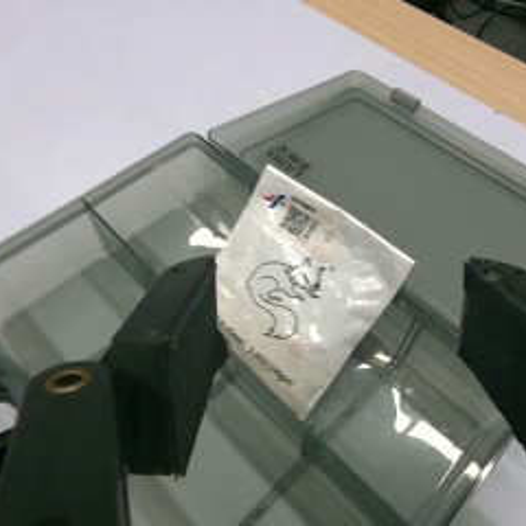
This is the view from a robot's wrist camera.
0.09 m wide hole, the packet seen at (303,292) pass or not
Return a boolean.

true

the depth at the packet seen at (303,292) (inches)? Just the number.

8.0

